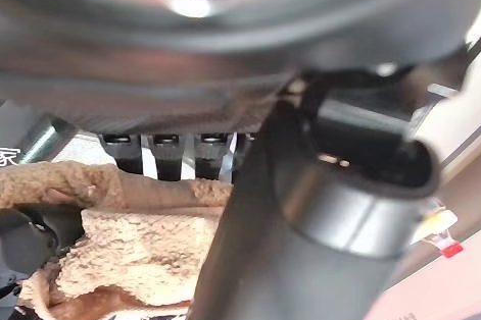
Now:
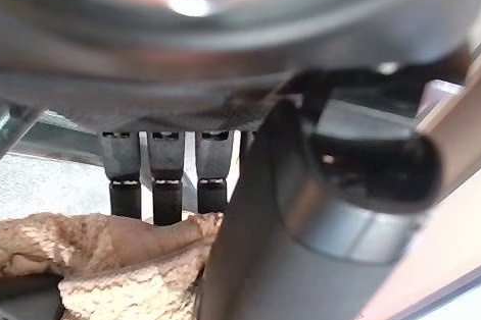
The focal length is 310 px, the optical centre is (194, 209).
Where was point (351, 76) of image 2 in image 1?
on the gripper
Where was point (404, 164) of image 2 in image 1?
on the gripper
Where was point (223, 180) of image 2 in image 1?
hidden
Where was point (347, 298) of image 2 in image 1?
on the gripper
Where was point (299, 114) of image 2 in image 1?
on the gripper
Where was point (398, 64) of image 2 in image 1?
on the gripper
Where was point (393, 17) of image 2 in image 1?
on the gripper
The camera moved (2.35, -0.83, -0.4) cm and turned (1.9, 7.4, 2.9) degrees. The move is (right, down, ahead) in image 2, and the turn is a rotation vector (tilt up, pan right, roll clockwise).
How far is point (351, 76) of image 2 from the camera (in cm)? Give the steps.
In image 1: it moves with the camera, so can't triangulate
Depth ≈ 5.0 cm
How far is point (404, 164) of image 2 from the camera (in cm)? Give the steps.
In image 1: it moves with the camera, so can't triangulate
Depth ≈ 5.0 cm
